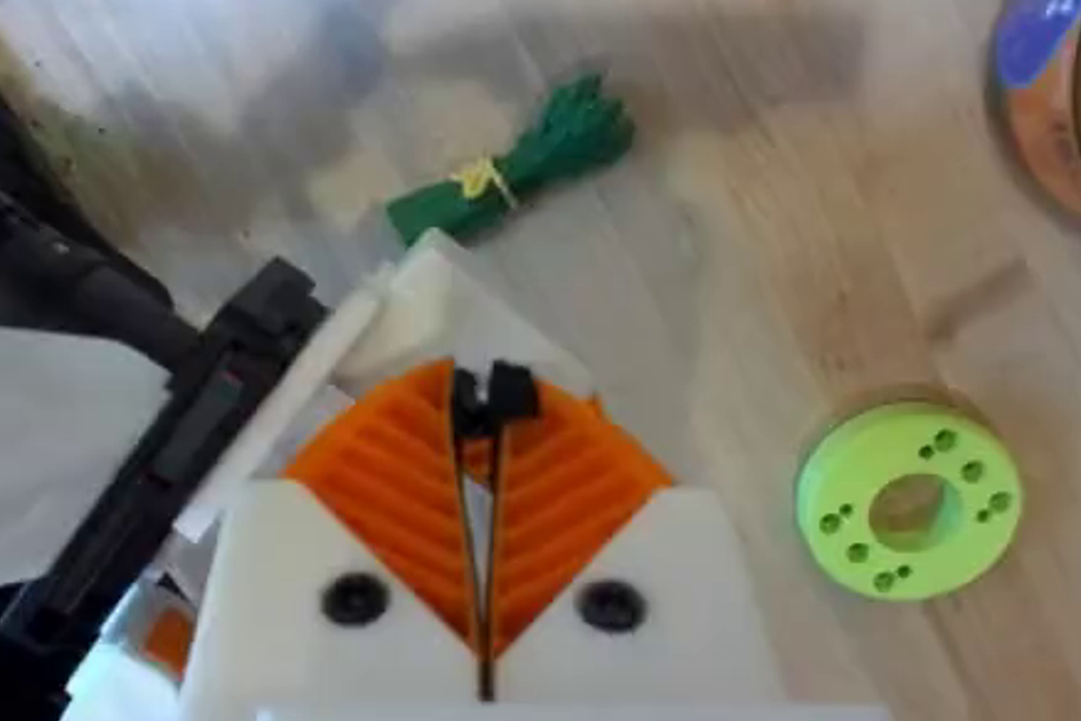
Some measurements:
Before I do anything, I need to know how wide the lime green disc located at (911,492) is. No need to be exact. Answer in a sentence.
Answer: I'd estimate 0.09 meters.
Checking: how far is the lime green disc located at (911,492) from my camera right now? No need to be exact. Answer in a sentence.
Answer: It's roughly 0.40 meters from the lens.
